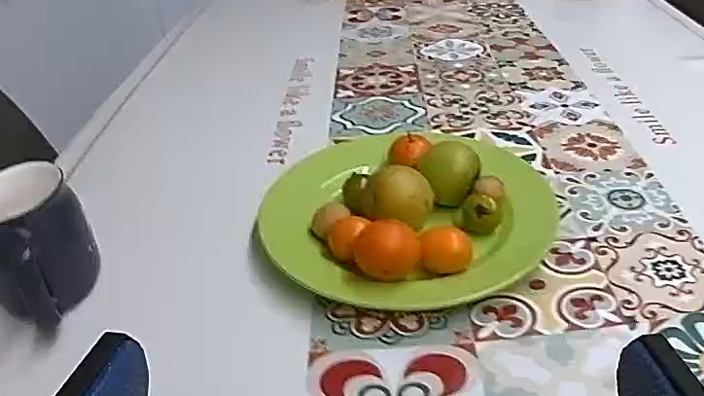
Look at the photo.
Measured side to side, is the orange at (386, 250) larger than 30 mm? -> Yes
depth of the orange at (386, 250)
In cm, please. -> 37 cm
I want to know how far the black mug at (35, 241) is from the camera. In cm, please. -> 34 cm
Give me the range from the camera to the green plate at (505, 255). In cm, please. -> 39 cm
